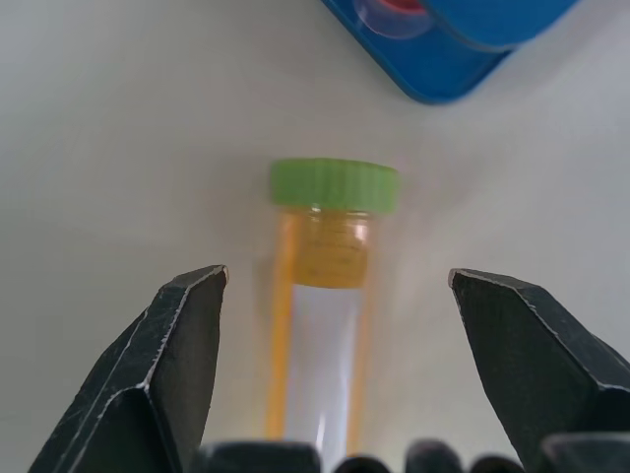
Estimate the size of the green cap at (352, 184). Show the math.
Actual span ≈ 4.1 cm
Opposite edges: (271, 179), (398, 188)
Apparent span = √((398 - 271)² + (188 - 179)²) = 127 px
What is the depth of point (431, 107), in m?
0.140
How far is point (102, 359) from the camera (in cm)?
6.2
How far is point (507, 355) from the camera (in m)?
0.077
